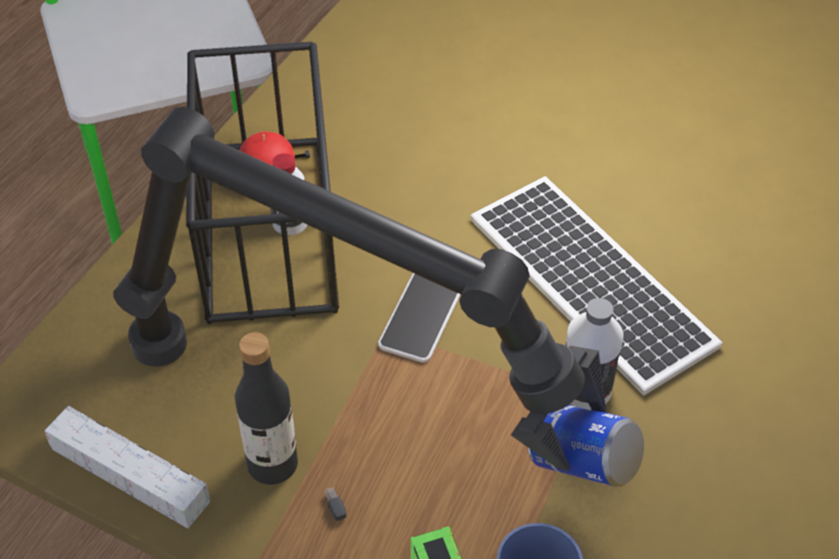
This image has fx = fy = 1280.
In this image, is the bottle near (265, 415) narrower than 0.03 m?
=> no
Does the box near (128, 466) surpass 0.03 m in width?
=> yes
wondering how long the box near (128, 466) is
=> 0.21 m or so.
